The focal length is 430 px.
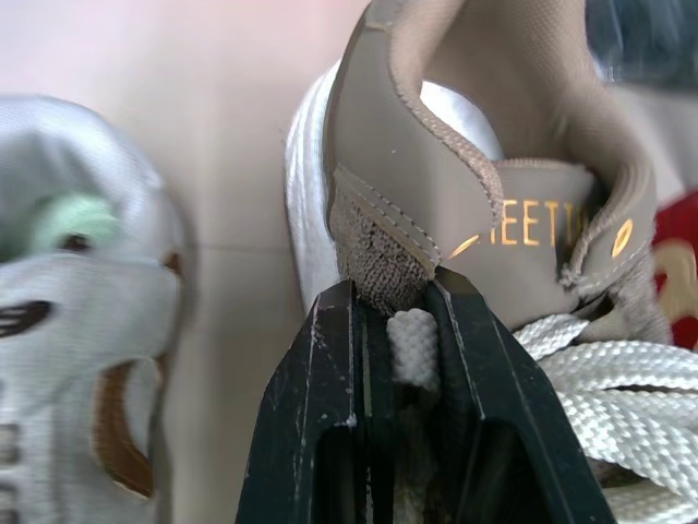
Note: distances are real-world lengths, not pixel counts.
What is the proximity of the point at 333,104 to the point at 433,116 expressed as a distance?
0.03 meters

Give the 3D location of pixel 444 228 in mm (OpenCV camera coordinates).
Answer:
(19, -5, 85)

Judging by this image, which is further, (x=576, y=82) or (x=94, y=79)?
(x=94, y=79)

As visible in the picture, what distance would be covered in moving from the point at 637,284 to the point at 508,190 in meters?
0.04

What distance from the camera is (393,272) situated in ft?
0.27

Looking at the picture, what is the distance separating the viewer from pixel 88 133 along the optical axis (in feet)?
0.43

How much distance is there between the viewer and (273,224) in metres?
0.15

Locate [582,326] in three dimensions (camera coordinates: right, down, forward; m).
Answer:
(0.052, 0.016, 0.095)

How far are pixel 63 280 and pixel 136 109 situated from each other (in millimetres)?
79

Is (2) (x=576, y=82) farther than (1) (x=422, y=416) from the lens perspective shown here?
Yes

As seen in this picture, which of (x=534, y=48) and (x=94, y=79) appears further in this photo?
(x=94, y=79)

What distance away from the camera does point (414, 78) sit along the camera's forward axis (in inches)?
3.80

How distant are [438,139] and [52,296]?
0.321 feet

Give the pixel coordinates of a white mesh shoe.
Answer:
(88, 284)

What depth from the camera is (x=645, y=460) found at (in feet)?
0.24

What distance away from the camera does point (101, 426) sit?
0.10 metres

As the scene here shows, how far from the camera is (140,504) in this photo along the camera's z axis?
0.350 ft

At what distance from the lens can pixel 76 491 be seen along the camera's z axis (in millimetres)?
97
